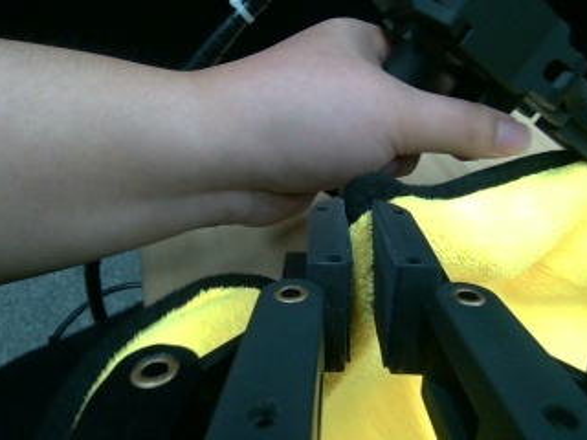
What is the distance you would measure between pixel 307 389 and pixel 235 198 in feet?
0.404

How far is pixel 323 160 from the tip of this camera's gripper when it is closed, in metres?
0.050

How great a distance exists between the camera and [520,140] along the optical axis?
0.556ft

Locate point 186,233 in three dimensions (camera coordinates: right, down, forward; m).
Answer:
(-0.066, 0.008, 0.252)

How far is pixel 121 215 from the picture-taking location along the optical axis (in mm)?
158

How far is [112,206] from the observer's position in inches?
6.09

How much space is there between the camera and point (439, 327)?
0.229 feet

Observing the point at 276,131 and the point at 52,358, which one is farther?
the point at 52,358

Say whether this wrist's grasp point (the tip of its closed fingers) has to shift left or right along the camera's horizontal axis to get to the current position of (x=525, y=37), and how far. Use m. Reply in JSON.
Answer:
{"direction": "right", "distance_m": 0.063}

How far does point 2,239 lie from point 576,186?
0.241 m

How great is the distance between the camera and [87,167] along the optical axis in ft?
0.470

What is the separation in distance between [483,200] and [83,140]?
156 mm

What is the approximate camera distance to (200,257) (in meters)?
0.241

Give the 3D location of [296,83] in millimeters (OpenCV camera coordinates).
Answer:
(1, -50, 146)

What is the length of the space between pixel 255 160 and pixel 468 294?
9.9 cm

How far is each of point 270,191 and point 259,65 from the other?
50mm

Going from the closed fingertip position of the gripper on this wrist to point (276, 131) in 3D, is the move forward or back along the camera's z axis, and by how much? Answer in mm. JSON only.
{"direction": "forward", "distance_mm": 36}

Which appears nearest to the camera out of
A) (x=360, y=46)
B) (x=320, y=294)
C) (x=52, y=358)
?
(x=320, y=294)

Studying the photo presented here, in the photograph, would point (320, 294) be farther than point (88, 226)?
No

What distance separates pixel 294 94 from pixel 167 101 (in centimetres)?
4.5

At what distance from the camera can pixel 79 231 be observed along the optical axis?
0.156 meters

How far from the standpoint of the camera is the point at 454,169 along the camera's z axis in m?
0.310

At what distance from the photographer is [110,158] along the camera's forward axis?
14.4 centimetres

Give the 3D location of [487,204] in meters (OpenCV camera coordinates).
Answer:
(0.083, -0.007, 0.165)

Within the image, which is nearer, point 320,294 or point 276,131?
point 320,294

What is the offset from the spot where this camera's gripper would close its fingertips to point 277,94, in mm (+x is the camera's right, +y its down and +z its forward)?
(-23, -52, 35)

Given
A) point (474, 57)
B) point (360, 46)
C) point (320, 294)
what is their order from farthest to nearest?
point (360, 46) → point (474, 57) → point (320, 294)
